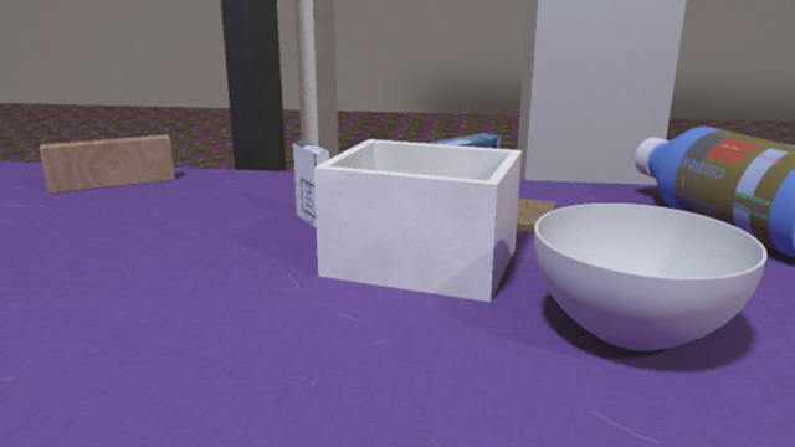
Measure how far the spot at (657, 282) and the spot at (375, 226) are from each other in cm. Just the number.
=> 14.6
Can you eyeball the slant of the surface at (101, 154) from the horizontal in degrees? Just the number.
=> 90
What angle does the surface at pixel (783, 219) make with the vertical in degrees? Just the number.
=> 4
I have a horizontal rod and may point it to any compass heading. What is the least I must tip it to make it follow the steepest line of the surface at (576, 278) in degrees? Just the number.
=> 82
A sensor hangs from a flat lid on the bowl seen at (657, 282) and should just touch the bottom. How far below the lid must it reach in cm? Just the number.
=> 4.5
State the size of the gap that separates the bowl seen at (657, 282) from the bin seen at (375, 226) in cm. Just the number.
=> 2.1
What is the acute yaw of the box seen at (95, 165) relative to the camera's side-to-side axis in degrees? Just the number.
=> 26
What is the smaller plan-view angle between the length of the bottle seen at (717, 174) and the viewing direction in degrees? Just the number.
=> 19
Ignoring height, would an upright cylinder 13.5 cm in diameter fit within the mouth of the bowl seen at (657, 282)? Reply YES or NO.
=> NO.
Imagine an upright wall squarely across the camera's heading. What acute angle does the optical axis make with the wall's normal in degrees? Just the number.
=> 19
